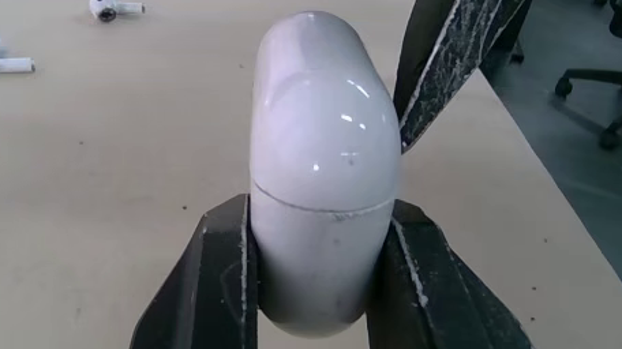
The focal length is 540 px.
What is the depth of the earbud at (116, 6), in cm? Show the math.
True size ≈ 2.9 cm
Edges: (89, 6), (143, 6)
Size in the image = 143 - 89 = 54 px
Distance from the camera = focal length · true size / size in the image = 540 · 2.9 / 54 = 29.0 cm
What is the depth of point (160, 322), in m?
0.065
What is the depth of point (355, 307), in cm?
7.8
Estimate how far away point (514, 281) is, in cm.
18.0
